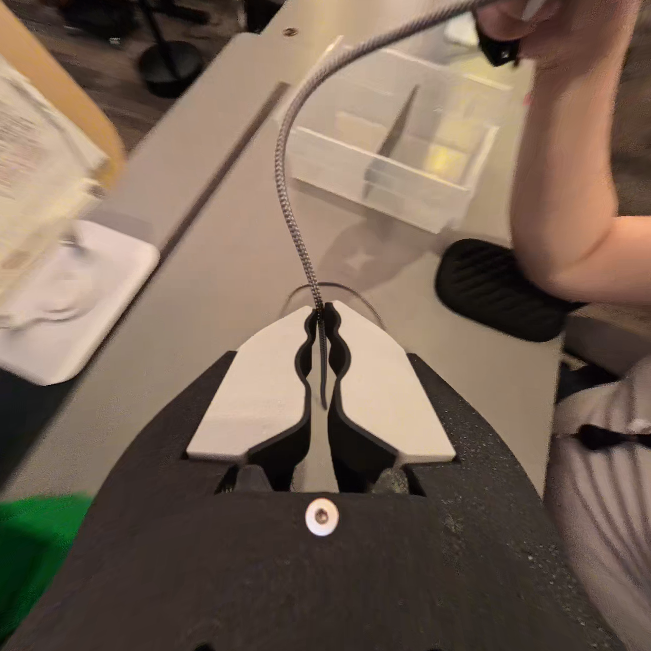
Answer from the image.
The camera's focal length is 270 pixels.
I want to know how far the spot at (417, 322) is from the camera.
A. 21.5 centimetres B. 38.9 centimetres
B
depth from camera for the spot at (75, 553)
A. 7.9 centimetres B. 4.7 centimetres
B
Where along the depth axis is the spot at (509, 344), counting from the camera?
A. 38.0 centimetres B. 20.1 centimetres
A
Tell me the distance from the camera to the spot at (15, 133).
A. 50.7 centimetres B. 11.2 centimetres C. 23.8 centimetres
C
